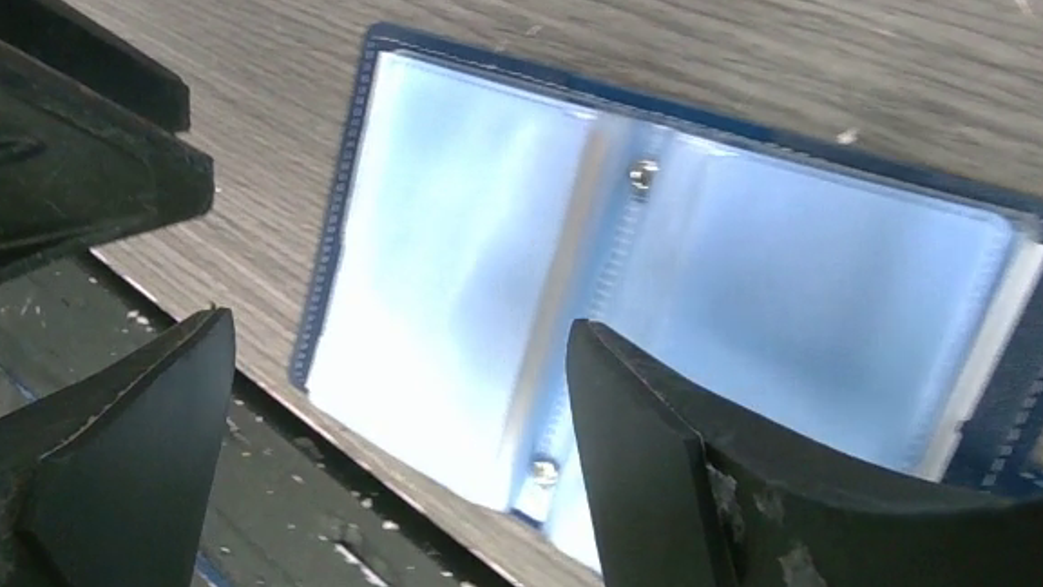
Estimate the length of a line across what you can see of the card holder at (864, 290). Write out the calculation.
True span ≈ 15.8 cm
Opposite edges: (322, 248), (1035, 440)
Span in pixels = √((1035 − 322)² + (440 − 248)²) = 738 px
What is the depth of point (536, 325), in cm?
17.5
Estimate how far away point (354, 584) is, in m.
0.221
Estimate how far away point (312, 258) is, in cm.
22.1
